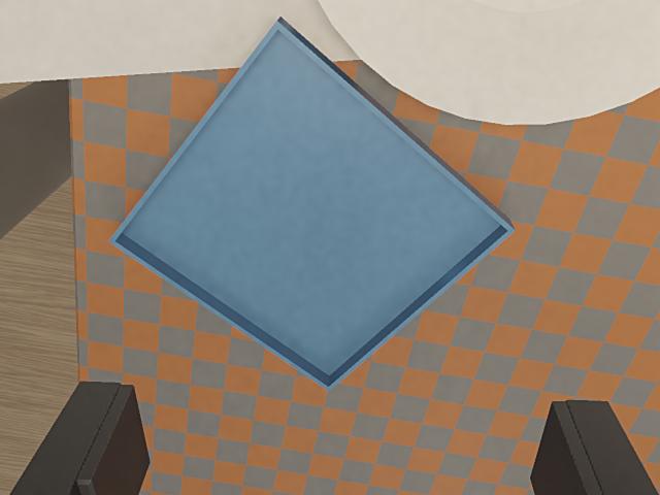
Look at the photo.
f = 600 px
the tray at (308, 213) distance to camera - 26.8 centimetres
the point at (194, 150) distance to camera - 25.6 centimetres
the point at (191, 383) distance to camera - 32.5 centimetres
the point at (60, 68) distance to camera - 24.5 centimetres
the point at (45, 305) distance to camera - 144.9 centimetres
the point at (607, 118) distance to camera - 24.5 centimetres
